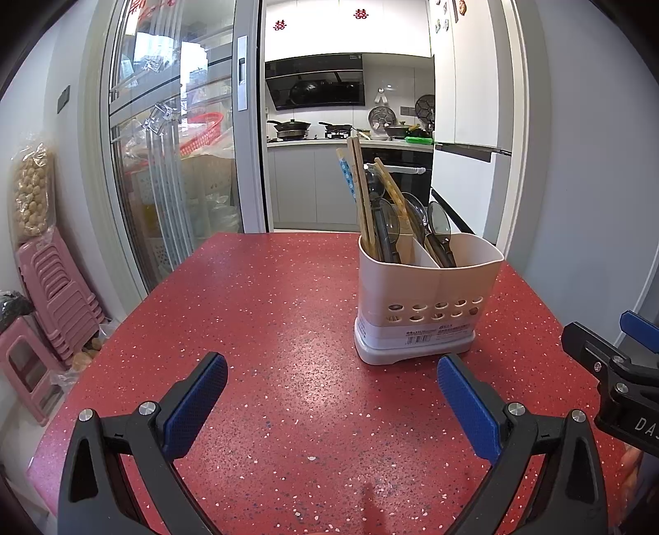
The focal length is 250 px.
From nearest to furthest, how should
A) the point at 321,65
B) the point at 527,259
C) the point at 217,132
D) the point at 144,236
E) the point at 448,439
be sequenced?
the point at 448,439, the point at 527,259, the point at 217,132, the point at 144,236, the point at 321,65

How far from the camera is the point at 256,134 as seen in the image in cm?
53.8

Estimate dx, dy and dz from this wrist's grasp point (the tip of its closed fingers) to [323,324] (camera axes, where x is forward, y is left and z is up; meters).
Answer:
(0.220, 0.012, -0.025)

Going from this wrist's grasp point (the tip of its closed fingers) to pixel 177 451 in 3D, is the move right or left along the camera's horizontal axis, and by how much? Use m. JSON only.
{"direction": "left", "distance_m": 0.049}

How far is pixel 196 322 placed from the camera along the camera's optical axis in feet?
1.139

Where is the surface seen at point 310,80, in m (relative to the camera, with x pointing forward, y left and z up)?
(1.886, 0.215, 1.934)

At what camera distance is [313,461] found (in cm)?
18.5

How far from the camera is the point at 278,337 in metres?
0.327

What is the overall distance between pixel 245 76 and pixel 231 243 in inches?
17.51

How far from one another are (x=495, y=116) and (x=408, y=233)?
57.5cm

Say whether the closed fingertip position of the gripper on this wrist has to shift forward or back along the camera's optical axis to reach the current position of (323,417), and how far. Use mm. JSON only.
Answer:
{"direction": "forward", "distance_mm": 97}

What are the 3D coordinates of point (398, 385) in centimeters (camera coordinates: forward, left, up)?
(25.8, -7.2, -11.5)

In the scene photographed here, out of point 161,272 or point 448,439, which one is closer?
point 448,439

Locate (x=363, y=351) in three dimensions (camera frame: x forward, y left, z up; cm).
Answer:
(28.4, -3.5, -8.1)

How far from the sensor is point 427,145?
163.9 cm

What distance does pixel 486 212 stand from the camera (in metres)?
0.622

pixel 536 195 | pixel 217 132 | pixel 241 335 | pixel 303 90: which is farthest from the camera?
pixel 303 90

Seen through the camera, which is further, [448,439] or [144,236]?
[144,236]

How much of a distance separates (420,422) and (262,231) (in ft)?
1.993

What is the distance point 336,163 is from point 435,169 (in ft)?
2.865

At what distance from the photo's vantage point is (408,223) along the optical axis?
27.3cm

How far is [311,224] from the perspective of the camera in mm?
2199

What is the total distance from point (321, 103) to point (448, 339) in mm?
2512

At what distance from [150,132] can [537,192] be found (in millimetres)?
1106

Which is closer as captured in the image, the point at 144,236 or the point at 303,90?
the point at 144,236

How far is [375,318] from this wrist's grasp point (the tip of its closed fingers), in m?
0.131

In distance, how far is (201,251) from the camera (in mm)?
576
